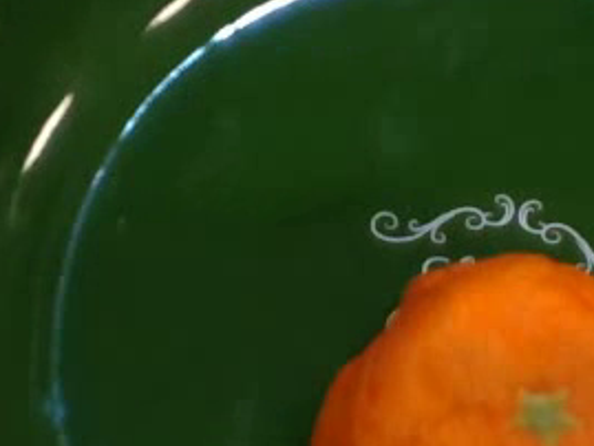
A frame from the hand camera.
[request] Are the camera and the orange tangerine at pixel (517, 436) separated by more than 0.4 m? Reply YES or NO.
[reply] NO
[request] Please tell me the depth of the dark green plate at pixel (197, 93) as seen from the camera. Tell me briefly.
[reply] Looks like 0.265 m.
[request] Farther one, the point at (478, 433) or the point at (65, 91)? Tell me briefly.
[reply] The more distant is the point at (65, 91).
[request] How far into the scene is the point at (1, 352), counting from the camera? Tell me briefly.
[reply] It's roughly 0.246 m from the lens.
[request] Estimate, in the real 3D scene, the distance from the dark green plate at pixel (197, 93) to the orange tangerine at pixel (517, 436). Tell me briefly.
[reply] Close to 0.099 m.
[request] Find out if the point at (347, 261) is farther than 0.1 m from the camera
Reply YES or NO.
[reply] YES
